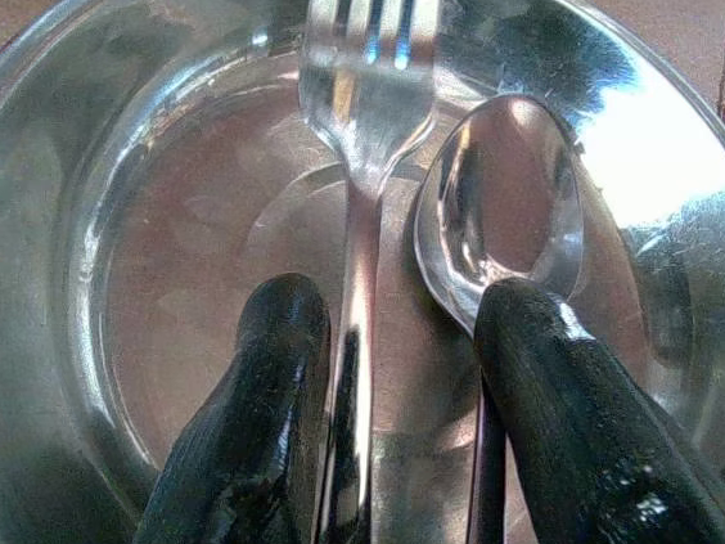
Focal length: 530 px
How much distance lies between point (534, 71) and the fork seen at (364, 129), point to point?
5.9 cm
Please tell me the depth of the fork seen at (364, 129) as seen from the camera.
11.2 cm
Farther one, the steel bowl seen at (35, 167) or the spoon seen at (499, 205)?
The spoon
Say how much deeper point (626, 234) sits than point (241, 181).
2.0 cm
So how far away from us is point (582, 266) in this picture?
14.2 cm
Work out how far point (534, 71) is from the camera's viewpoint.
14.0 cm
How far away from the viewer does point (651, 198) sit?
14.2 cm
